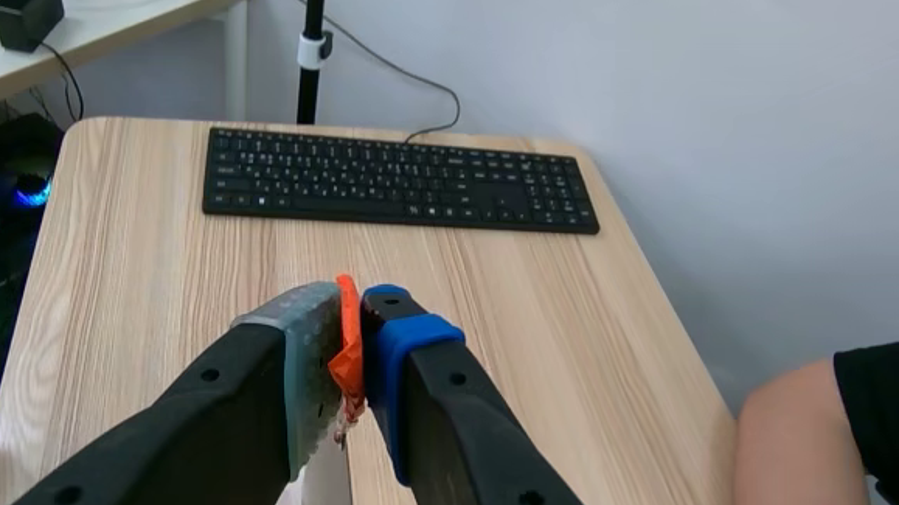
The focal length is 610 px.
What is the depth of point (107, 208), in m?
0.555
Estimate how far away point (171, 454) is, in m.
0.071
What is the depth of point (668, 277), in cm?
80.1
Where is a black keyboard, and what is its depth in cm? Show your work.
Position in the image: (266, 174)
Edges: (207, 170), (585, 191)
Apparent span = √((585 − 207)² + (191 − 170)²) = 379 px
Actual span ≈ 40.7 cm
Depth = focal length × actual span ÷ apparent span = 610 × 40.7 ÷ 379 = 65.5 cm
